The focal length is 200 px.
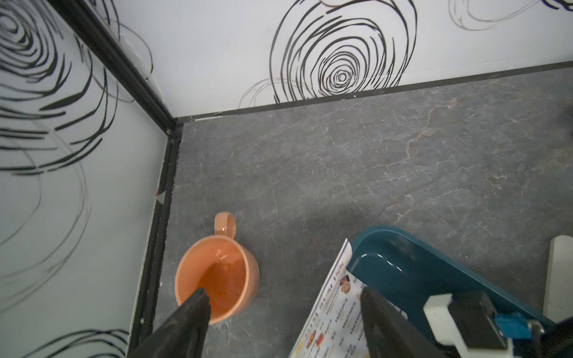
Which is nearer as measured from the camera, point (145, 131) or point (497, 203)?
point (497, 203)

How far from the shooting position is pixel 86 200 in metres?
0.297

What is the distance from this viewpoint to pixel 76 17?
30.1 centimetres

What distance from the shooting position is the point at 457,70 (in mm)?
476

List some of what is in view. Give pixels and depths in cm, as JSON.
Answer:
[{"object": "orange mug", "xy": [217, 278], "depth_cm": 30.6}]

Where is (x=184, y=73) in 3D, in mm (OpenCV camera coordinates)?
(-216, -217, 432)

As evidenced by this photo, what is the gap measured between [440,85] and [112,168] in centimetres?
69.9

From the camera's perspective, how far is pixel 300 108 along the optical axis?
462 millimetres

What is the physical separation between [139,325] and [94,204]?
8.10 inches

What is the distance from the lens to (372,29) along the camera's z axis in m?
0.394

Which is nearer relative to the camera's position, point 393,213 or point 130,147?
point 393,213

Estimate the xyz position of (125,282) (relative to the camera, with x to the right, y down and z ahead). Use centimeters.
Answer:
(-27.4, 16.3, 34.4)

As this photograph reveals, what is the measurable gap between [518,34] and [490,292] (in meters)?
0.517

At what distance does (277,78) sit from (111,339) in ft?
1.753

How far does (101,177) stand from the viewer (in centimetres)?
32.6

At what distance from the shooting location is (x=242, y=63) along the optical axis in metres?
0.424

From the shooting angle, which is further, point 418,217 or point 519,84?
point 519,84

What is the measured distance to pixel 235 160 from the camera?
1.357ft
